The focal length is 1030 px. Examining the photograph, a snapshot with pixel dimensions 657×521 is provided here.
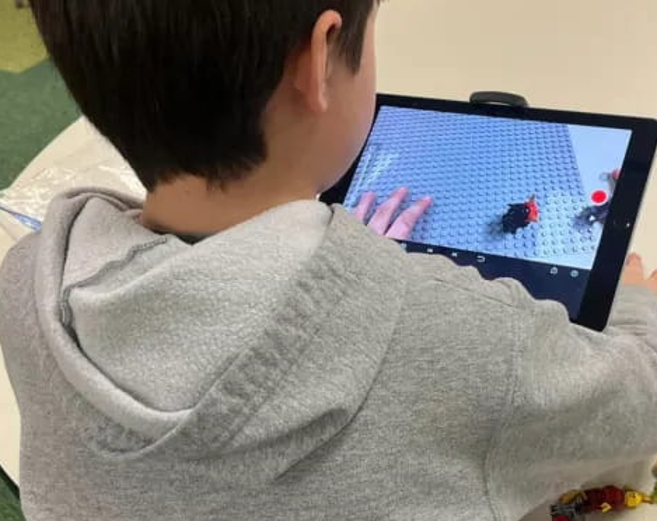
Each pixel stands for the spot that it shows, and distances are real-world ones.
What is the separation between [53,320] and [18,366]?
0.09m

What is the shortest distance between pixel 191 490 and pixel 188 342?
3.3 inches

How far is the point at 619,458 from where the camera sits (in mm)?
686

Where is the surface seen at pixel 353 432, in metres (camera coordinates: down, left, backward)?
(0.09, -0.01, -0.57)

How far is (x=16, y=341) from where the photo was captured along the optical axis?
2.13 ft

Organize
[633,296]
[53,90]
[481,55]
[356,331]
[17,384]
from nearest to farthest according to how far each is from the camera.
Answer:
[356,331], [17,384], [633,296], [481,55], [53,90]

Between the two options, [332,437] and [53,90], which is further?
[53,90]

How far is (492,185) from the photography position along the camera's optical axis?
0.87 meters

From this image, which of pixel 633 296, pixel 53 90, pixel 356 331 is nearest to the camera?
pixel 356 331

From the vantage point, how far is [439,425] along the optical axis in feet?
1.90

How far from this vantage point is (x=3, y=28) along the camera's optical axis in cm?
339

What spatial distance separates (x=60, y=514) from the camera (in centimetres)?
62

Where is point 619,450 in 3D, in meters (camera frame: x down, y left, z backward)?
(0.13, -0.20, -0.68)

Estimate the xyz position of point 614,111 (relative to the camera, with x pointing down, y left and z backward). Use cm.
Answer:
(-17, -33, -116)

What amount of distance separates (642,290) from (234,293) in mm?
392

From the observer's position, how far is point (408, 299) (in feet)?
1.88

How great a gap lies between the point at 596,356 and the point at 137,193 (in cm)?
64

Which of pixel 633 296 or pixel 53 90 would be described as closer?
pixel 633 296

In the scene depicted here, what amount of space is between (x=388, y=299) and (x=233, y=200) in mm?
163

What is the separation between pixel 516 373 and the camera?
0.58m

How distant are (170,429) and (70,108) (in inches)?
98.8

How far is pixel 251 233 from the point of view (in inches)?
22.1

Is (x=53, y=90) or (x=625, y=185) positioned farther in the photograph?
(x=53, y=90)
